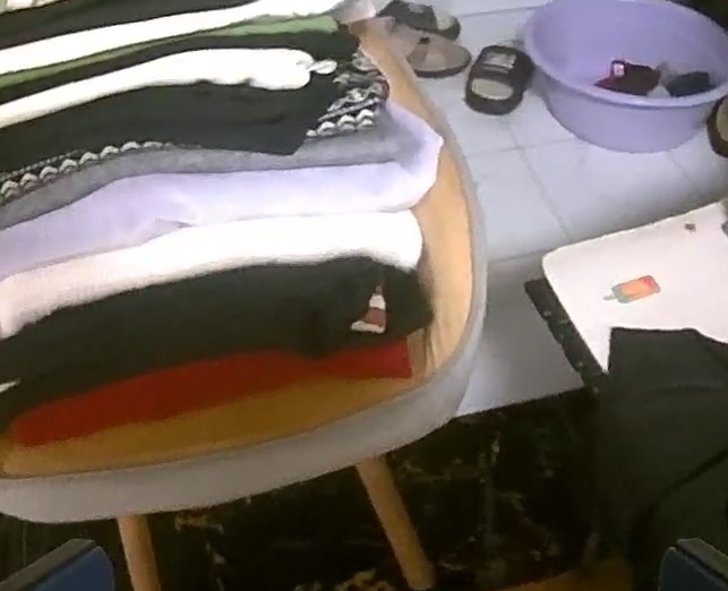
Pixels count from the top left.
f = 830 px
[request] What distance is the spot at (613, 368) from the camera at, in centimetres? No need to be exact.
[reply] 59 centimetres or so.
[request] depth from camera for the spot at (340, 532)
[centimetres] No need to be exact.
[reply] It's about 112 centimetres away.
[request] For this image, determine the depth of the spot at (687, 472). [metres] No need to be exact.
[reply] Somewhere near 0.54 metres.
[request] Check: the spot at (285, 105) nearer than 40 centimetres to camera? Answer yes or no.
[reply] No.
